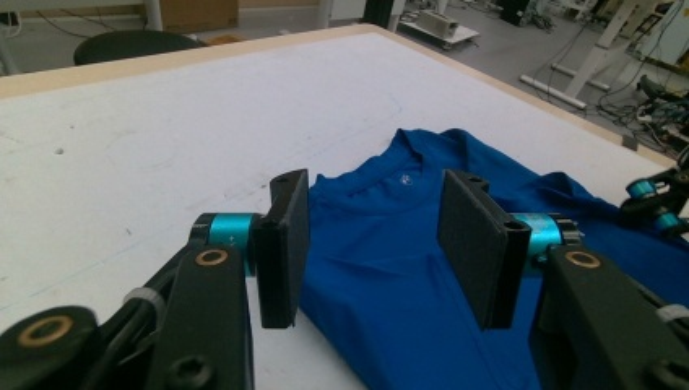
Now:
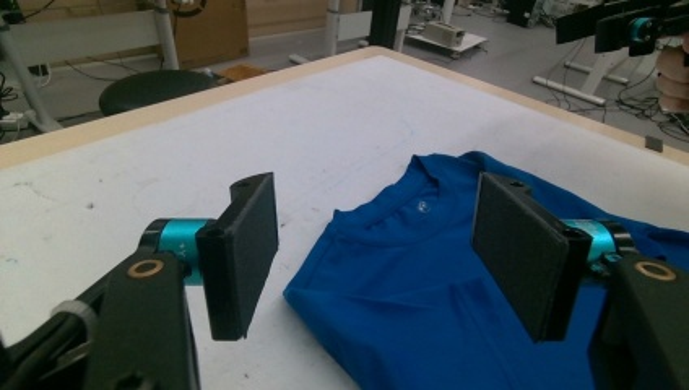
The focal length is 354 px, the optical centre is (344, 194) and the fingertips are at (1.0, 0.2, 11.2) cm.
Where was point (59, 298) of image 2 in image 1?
[22, 241]
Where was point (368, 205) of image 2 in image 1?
[351, 174]
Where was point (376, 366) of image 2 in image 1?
[349, 323]
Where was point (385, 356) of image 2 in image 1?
[359, 315]
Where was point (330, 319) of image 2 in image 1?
[307, 276]
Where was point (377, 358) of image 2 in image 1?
[351, 317]
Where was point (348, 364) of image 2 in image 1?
[321, 320]
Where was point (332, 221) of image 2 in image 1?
[314, 186]
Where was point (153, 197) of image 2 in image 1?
[129, 148]
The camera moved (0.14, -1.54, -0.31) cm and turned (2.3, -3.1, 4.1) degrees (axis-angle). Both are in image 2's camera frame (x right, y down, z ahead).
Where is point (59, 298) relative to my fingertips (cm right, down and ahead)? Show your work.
Same point in image 1: (22, 241)
Lens distortion: small
Without the rotation = (22, 241) rotated by (-2.3, 3.1, -4.1) degrees = (58, 274)
Disparity in y = 274 − 298 = -24 px
Pixels from centre = 274 − 194 = 80 px
Depth = (focal length × move down − pixels from centre × move ahead) ÷ disparity = (354 × (-1.54) − 80 × (-0.31)) ÷ (-24) = (-545.16 − (-24.8)) ÷ (-24) = -520.36 ÷ (-24) = 21.7 cm
Right of the camera ≈ -17.7 cm
Down from the camera ≈ 6.4 cm
Offset = (right, down, depth) − fingertips = (-17.7, 6.4, 21.7) − (1.0, 0.2, 11.2) = (-18.7, 6.2, 10.5) cm
Would the fingertips close on that exact spot? no
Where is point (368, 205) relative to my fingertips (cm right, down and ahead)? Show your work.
Same point in image 1: (351, 174)
Lens distortion: small
Without the rotation = (351, 174) rotated by (-2.3, 3.1, -4.1) degrees = (369, 187)
Disparity in y = 187 − 205 = -18 px
Pixels from centre = 187 − 194 = -7 px
Depth = (focal length × move down − pixels from centre × move ahead) ÷ disparity = (354 × (-1.54) − (-7) × (-0.31)) ÷ (-18) = (-545.16 − 2.17) ÷ (-18) = -547.33 ÷ (-18) = 30.4 cm
Right of the camera = (x − centre x) × depth ÷ focal length = (368 − 344) × 30.4 ÷ 354 = 2.1 cm
Down from the camera = (y − centre y) × depth ÷ focal length = (205 − 194) × 30.4 ÷ 354 = 0.9 cm
Offset = (right, down, depth) − fingertips = (2.1, 0.9, 30.4) − (1.0, 0.2, 11.2) = (1.1, 0.7, 19.2) cm
Would the fingertips close on that exact spot? no
